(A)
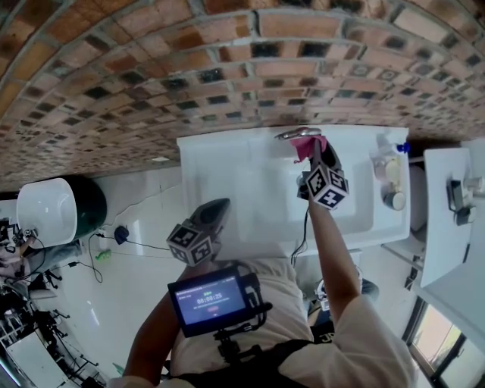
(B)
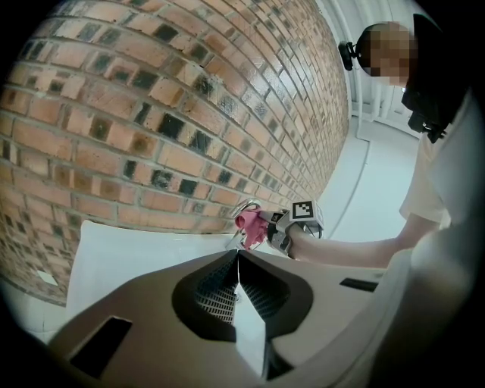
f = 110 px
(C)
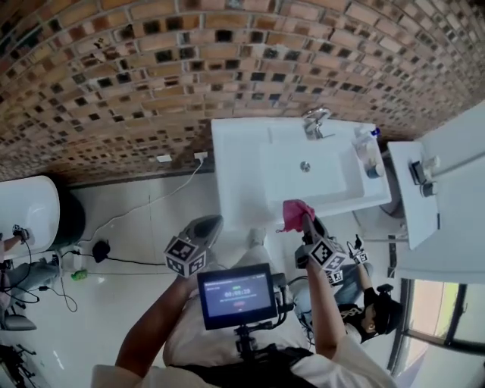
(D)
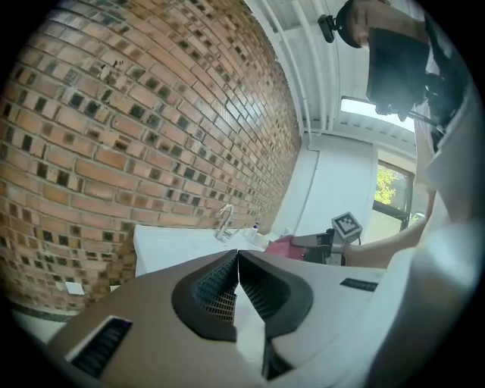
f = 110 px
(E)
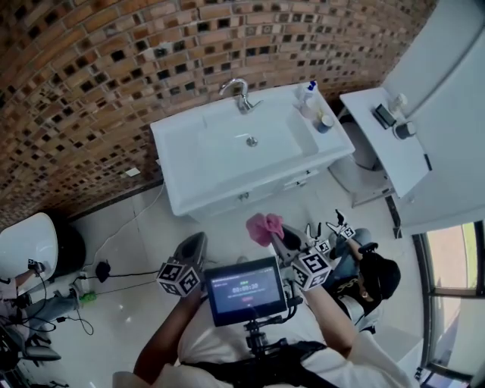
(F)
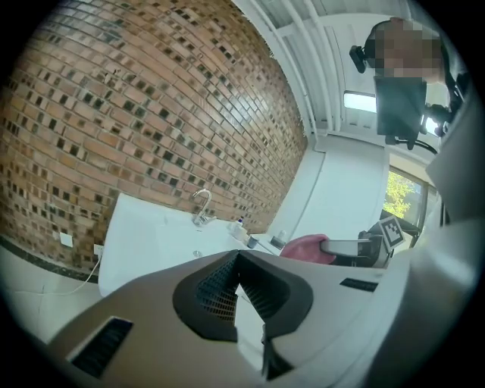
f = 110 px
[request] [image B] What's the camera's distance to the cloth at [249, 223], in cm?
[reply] Around 38.3 cm.
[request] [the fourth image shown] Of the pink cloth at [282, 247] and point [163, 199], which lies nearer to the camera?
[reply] Should be the pink cloth at [282, 247].
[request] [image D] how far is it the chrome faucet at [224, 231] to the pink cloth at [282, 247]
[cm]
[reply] Around 50.9 cm.
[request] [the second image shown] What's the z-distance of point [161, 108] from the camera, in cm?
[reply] That's 17.7 cm.
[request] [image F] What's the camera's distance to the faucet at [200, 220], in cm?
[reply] I'd say 74.2 cm.
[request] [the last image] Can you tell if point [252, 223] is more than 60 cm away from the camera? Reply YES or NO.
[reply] YES
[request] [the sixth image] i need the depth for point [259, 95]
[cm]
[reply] It's roughly 79.7 cm from the lens.
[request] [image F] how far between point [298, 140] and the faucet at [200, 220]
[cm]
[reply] Somewhere around 167.0 cm.
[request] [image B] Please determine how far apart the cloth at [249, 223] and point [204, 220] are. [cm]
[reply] I'd say 15.8 cm.
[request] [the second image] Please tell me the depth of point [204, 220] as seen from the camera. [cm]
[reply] About 38.1 cm.
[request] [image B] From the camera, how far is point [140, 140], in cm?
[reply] About 18.0 cm.
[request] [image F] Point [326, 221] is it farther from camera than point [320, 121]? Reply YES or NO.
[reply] NO
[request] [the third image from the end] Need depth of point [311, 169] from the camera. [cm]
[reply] The depth is 176.9 cm.
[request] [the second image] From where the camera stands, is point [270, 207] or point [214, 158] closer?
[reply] It's point [214, 158].
